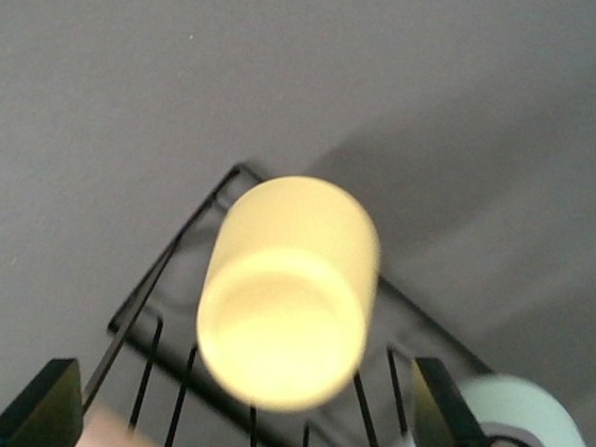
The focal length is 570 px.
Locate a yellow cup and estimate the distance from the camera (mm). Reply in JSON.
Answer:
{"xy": [289, 291], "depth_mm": 194}

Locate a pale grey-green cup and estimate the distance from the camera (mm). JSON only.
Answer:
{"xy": [519, 417], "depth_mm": 263}

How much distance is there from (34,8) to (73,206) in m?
0.117

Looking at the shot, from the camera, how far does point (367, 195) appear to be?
1.118 ft

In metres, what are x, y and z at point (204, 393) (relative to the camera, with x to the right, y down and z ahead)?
(-0.060, 0.108, 0.367)

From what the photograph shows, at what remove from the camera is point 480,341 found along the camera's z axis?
1.212 feet

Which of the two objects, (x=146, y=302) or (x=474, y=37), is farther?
(x=146, y=302)

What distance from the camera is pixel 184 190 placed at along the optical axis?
336mm

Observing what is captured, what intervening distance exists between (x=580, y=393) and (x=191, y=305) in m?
0.258

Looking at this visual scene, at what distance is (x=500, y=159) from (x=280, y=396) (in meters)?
0.211

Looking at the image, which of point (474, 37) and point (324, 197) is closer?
point (324, 197)

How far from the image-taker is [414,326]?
365mm

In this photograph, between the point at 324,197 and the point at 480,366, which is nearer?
the point at 324,197

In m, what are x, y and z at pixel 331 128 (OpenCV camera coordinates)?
(0.019, -0.056, 0.329)

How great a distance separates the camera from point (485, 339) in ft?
1.212

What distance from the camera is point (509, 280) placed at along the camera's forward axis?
1.177 feet

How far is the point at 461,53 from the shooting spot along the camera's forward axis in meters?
0.320

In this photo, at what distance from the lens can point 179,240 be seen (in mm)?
344

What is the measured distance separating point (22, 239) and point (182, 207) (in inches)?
4.01
